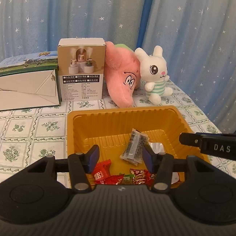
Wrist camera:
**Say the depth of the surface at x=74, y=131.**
~25.0 centimetres

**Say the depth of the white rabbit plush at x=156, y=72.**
~39.2 centimetres

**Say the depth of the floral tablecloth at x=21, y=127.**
~30.2 centimetres

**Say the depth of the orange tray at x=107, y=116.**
~29.3 centimetres

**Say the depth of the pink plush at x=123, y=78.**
~40.8 centimetres

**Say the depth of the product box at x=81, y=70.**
~35.5 centimetres

